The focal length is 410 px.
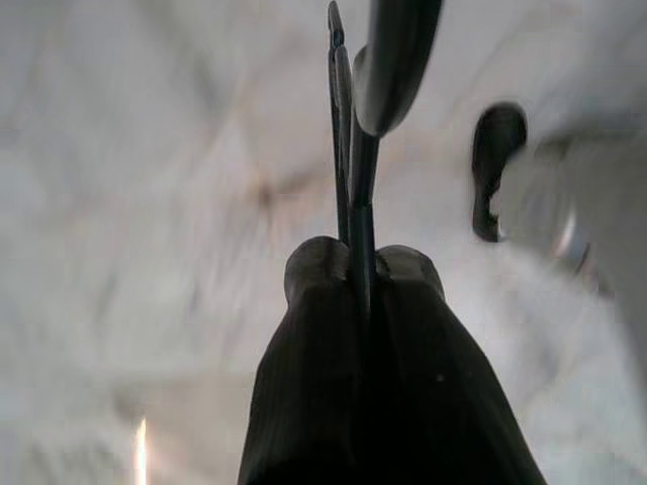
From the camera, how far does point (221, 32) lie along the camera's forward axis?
59.4 cm

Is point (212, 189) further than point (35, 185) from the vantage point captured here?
No

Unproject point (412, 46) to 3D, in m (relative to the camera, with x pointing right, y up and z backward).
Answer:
(0.012, 0.029, -0.060)

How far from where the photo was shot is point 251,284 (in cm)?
67.1

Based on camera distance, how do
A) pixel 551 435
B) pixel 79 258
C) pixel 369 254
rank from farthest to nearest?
pixel 79 258
pixel 551 435
pixel 369 254

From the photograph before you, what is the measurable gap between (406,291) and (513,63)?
58.8cm

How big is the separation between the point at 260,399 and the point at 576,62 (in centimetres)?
64.0

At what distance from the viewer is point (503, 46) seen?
0.548 meters

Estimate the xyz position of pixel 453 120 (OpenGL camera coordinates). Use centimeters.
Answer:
(17.4, 17.0, -57.6)

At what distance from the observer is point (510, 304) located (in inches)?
24.13

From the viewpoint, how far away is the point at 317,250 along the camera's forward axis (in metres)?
0.088

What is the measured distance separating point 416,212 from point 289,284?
540 millimetres

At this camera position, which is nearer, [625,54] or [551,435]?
[625,54]

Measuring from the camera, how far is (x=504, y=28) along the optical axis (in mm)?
543

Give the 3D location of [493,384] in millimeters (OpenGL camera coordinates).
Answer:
(25, -22, -63)

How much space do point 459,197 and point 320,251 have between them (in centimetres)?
55.1

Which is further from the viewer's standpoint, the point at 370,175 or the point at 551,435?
the point at 551,435

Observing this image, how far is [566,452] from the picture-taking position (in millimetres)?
652

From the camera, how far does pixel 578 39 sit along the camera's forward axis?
536 mm

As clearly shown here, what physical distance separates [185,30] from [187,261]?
0.357m

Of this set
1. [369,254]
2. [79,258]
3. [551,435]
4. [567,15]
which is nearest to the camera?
[369,254]

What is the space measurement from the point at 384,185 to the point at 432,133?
0.099 metres

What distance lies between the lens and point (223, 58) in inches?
23.70
